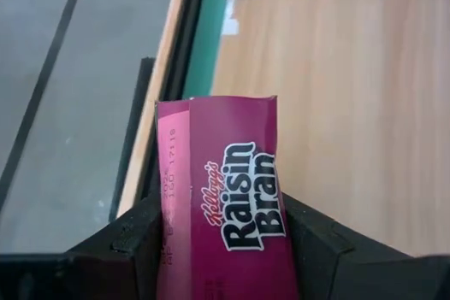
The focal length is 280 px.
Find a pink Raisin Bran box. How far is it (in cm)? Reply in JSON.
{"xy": [226, 253], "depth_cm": 7.1}
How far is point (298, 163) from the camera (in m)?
0.198
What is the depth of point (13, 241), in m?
1.216
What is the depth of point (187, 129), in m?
0.082
